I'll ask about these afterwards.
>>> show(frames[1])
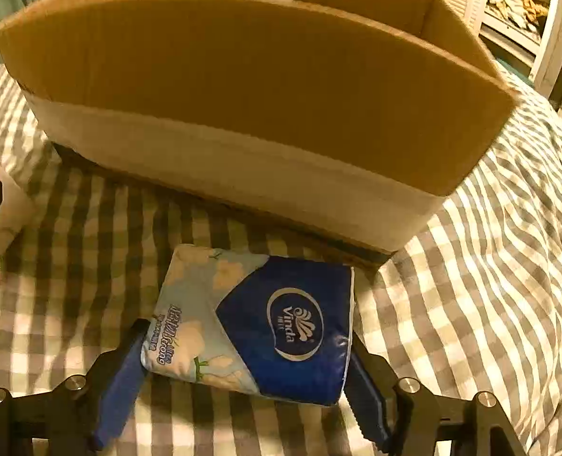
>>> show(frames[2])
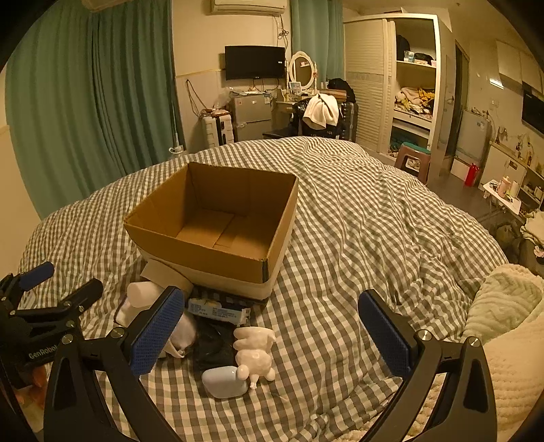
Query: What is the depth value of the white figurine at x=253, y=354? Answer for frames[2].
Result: 20.4 centimetres
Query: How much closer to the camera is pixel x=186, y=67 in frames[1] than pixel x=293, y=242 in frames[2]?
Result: 30.0 centimetres
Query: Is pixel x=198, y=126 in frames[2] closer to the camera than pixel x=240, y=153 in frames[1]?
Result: No
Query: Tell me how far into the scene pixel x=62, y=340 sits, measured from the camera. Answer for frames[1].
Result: 10.2 centimetres
